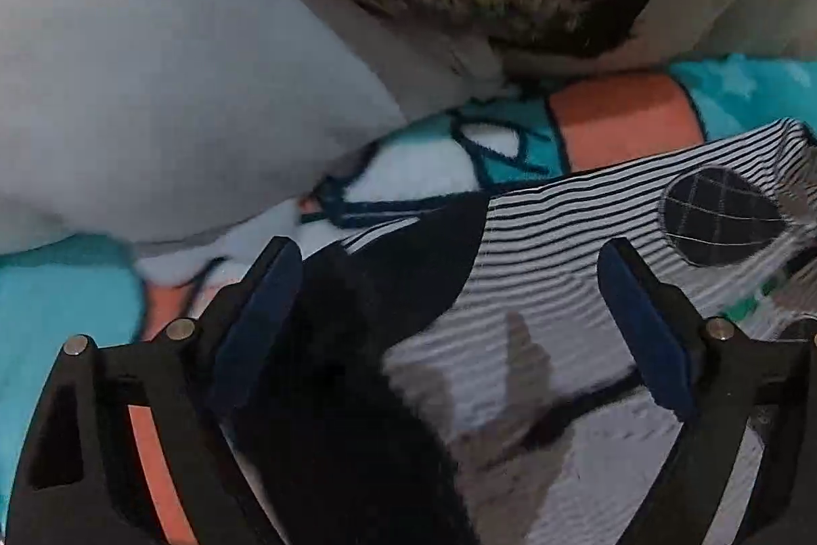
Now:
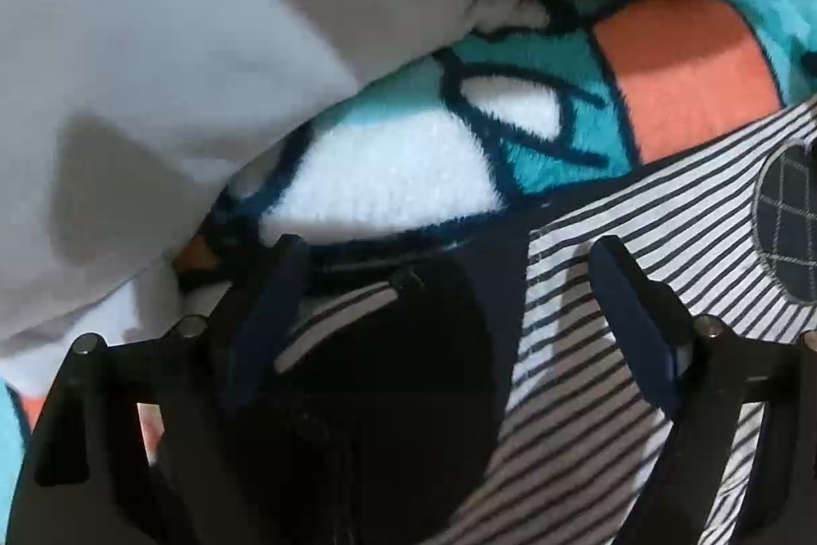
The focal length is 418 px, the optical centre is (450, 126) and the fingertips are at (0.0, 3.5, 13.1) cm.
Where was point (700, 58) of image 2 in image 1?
[627, 111]
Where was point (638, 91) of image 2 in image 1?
[574, 131]
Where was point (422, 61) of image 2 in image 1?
[441, 115]
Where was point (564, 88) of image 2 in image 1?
[523, 130]
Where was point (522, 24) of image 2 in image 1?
[504, 95]
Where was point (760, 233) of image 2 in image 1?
[666, 221]
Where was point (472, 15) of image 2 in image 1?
[470, 90]
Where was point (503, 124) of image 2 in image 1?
[483, 148]
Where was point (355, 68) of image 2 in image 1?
[402, 110]
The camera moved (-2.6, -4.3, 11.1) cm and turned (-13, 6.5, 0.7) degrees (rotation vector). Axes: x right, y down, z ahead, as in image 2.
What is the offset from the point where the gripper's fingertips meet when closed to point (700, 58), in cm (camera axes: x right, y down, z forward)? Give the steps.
Same point in image 1: (627, 111)
Lens distortion: too large to triangulate
Estimated depth ≈ 17.5 cm
Right of the camera ≈ 12.2 cm
Down from the camera ≈ -3.3 cm
From the fingertips = (right, down, depth) - fingertips = (12.2, -3.3, 17.5) - (0.0, 3.5, 13.1) = (12.2, -6.8, 4.4) cm
Is that point where the fingertips would close? no
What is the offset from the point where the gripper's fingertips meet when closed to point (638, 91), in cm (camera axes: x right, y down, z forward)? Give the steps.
Same point in image 1: (574, 131)
Lens distortion: too large to triangulate
Estimated depth ≈ 15.5 cm
Right of the camera ≈ 7.6 cm
Down from the camera ≈ -1.4 cm
From the fingertips = (right, down, depth) - fingertips = (7.6, -1.4, 15.5) - (0.0, 3.5, 13.1) = (7.6, -4.9, 2.4) cm
Is that point where the fingertips would close? no
